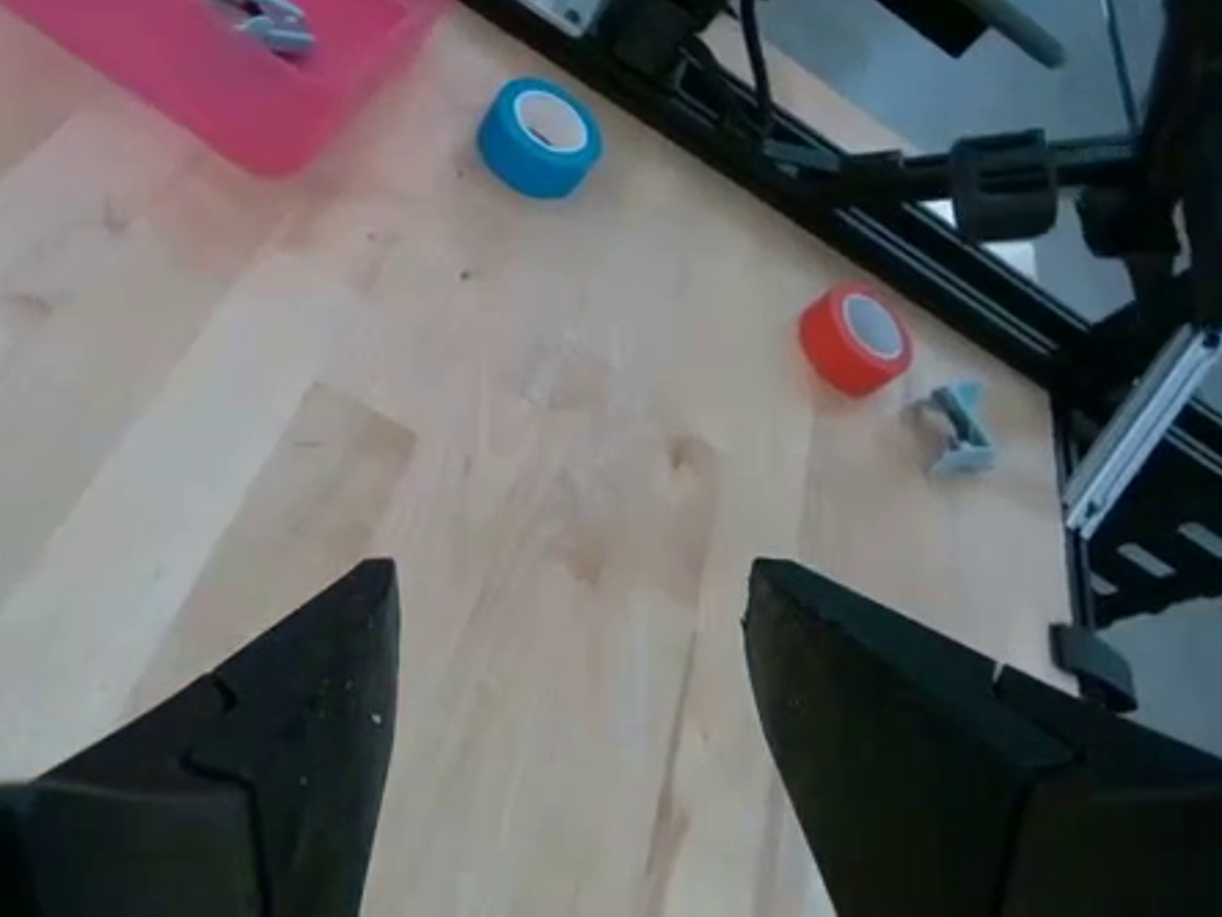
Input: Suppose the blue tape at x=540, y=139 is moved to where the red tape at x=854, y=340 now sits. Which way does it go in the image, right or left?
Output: right
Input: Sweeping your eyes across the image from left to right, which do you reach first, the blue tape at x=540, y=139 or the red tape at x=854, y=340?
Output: the blue tape
